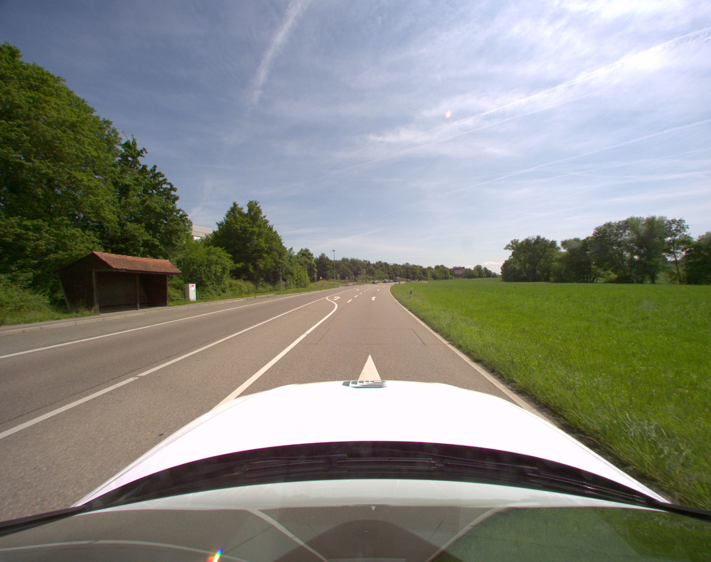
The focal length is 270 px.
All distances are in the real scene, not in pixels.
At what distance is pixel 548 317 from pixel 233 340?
405 inches

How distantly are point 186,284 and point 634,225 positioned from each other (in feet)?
336

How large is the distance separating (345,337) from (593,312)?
972 centimetres

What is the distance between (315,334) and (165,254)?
827 inches

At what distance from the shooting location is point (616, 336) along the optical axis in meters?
6.42

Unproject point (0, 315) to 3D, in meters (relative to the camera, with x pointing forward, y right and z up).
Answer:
(10.43, -14.11, -1.38)

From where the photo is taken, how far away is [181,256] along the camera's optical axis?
75.8ft

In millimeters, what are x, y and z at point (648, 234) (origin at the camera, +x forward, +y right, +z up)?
(70433, 76258, 11780)

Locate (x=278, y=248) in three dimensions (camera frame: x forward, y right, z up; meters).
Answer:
(40.38, -12.45, 4.62)

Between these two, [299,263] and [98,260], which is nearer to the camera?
[98,260]

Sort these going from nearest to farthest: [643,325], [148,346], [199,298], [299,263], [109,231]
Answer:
[148,346]
[643,325]
[109,231]
[199,298]
[299,263]

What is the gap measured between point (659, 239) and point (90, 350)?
104 metres

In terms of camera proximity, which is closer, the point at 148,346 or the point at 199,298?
the point at 148,346

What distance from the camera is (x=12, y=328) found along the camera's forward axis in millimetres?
9130

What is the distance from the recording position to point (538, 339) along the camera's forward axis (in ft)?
20.8

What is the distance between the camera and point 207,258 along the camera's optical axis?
23.2 m

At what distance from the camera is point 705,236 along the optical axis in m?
55.8

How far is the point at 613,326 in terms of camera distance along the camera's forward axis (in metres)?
7.50

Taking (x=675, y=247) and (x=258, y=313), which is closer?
(x=258, y=313)

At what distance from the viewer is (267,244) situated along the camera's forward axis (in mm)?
35912

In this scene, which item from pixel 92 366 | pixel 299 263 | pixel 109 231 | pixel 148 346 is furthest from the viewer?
pixel 299 263

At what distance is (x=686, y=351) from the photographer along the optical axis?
4.95 metres

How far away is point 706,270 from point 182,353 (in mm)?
89075
